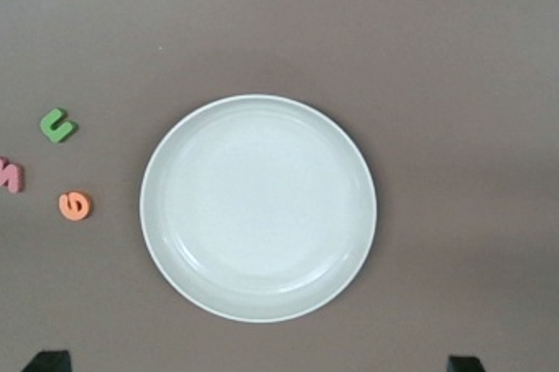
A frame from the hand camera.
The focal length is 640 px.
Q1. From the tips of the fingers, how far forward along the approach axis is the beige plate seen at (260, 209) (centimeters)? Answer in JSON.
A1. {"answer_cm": 38.8}

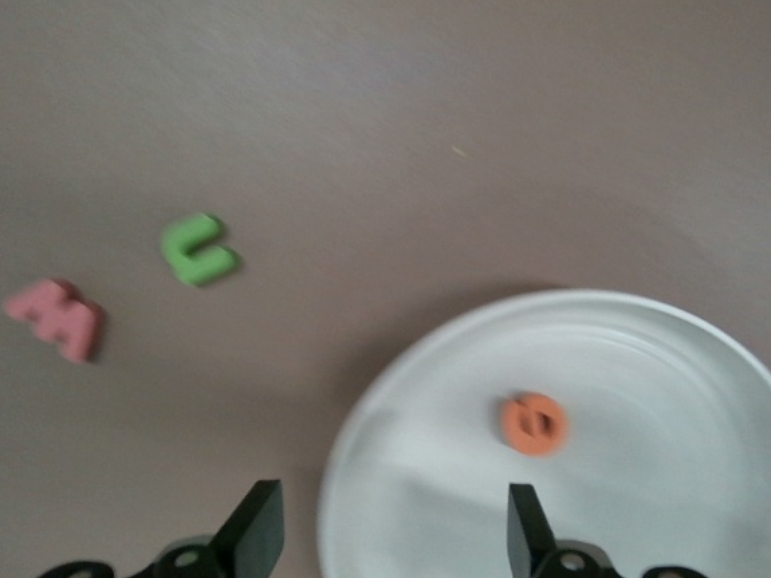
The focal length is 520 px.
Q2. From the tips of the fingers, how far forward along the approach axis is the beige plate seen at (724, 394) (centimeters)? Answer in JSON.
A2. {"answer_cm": 4.6}

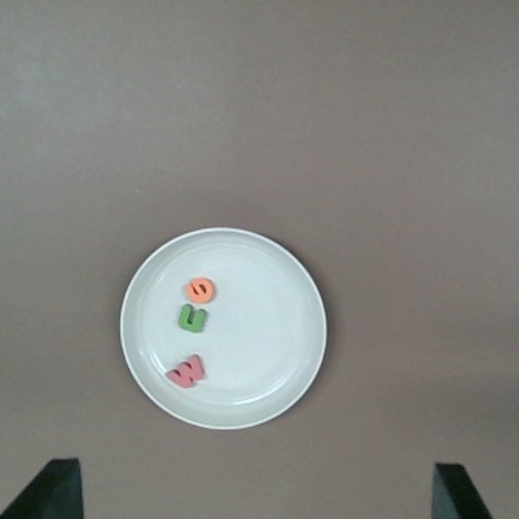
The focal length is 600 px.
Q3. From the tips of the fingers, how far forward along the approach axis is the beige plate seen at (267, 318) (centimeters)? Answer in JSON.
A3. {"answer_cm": 42.4}

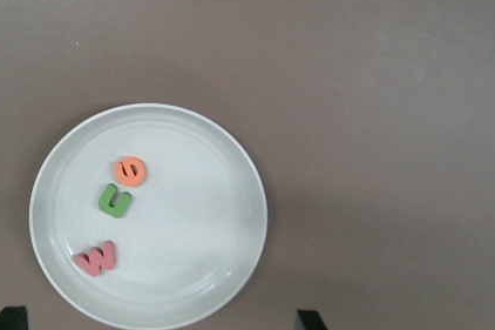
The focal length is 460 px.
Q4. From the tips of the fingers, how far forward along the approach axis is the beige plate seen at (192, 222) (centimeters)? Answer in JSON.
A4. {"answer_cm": 23.6}

